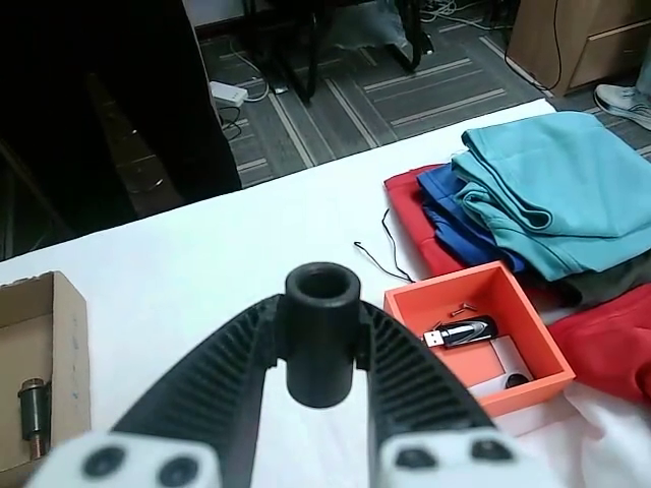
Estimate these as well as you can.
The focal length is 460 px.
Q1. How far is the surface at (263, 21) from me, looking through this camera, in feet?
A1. 5.8 feet

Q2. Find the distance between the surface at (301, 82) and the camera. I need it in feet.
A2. 5.4 feet

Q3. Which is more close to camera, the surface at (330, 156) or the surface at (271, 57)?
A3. the surface at (330, 156)

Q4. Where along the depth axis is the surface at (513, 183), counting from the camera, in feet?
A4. 1.3 feet

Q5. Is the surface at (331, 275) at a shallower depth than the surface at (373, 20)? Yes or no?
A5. yes

